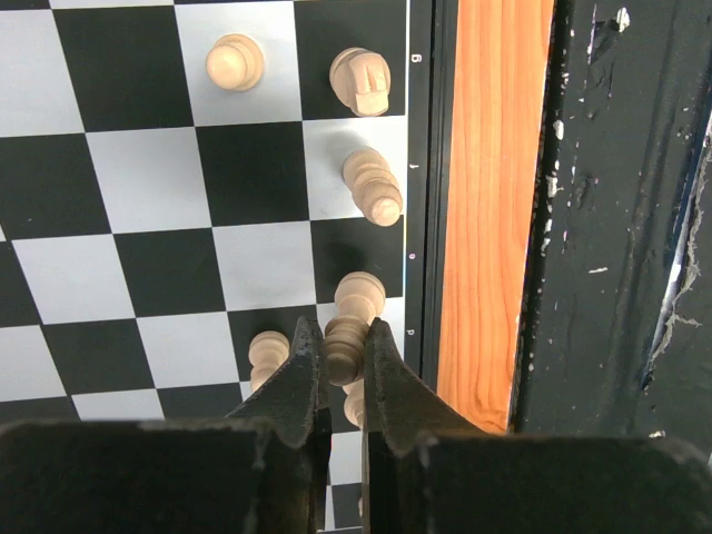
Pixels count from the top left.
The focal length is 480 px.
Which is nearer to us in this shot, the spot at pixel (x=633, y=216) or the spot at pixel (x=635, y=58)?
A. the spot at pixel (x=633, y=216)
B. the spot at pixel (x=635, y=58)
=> B.
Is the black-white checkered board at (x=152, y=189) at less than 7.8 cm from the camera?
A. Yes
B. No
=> B.
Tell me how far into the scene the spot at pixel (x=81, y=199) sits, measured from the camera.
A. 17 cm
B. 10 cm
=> A.
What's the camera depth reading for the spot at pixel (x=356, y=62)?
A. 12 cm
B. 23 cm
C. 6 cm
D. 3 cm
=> A.
